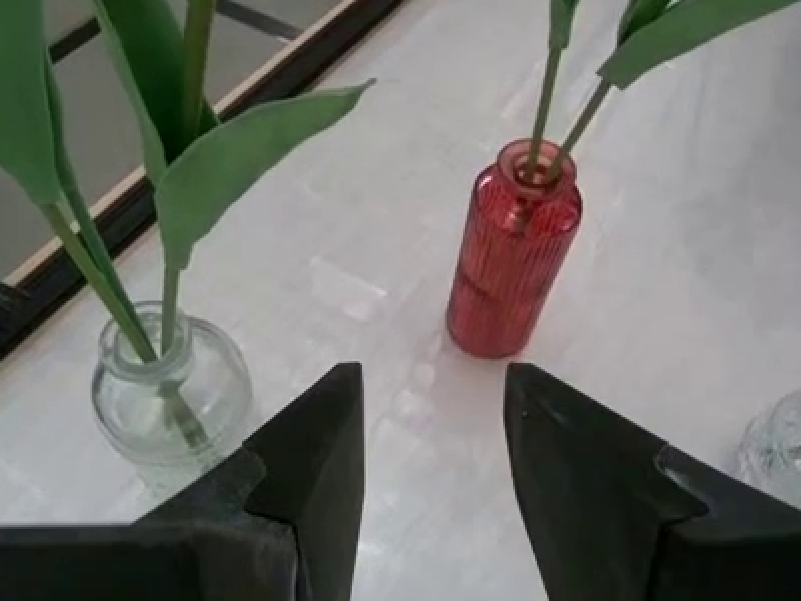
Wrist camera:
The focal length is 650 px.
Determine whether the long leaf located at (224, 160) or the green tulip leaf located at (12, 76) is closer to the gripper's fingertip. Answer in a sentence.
Closest is the long leaf.

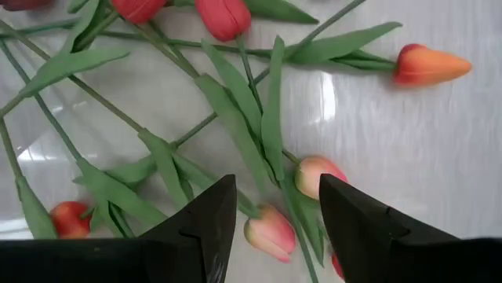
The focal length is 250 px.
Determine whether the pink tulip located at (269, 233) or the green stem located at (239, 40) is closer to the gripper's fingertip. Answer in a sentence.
Closest is the pink tulip.

